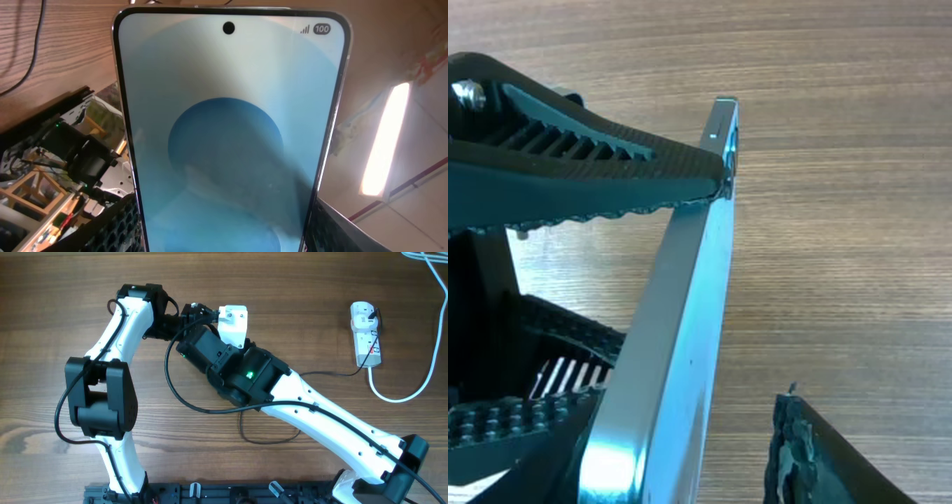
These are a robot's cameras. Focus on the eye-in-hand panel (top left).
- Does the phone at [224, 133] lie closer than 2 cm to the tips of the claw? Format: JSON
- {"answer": false}
